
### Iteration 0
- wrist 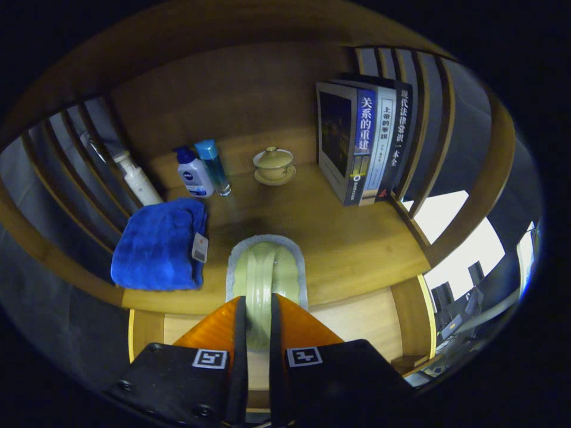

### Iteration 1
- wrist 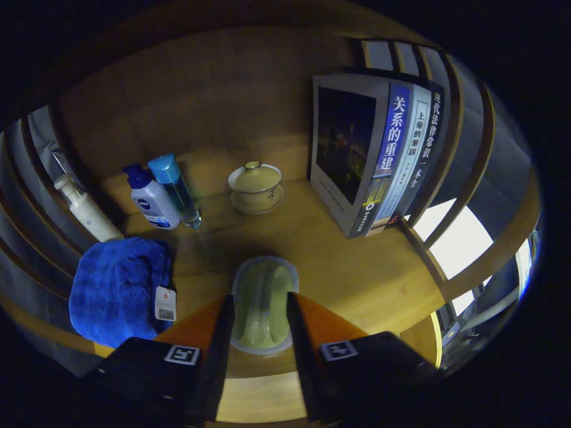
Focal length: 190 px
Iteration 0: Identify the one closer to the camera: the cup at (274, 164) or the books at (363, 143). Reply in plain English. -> Between the cup at (274, 164) and the books at (363, 143), the one that comes first in depth is the books.
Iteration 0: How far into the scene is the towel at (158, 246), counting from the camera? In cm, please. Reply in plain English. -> The distance from the camera to the towel at (158, 246) is 24.1 centimetres.
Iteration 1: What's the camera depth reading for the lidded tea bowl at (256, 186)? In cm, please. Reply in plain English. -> The camera is separated from the lidded tea bowl at (256, 186) by 27.8 centimetres.
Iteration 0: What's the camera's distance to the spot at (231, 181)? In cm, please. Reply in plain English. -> From where the picture was taken, the spot at (231, 181) is about 45.3 centimetres away.
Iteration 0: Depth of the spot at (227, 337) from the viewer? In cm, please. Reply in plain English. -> From where the picture was taken, the spot at (227, 337) is about 7.5 centimetres away.
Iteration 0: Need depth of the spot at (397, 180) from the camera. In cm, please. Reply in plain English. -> The image puts the spot at (397, 180) at a depth of 31.5 centimetres.
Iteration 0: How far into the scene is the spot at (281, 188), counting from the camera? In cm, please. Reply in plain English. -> From the lens, the spot at (281, 188) is about 41.8 centimetres away.
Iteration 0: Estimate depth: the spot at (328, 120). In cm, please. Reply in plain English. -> In camera coordinates, the spot at (328, 120) has a depth of 31.8 centimetres.
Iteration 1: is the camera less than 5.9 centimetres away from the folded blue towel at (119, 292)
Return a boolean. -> False
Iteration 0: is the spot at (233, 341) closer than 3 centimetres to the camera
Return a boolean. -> False
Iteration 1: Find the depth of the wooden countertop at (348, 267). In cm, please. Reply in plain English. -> The image puts the wooden countertop at (348, 267) at a depth of 24.6 centimetres.
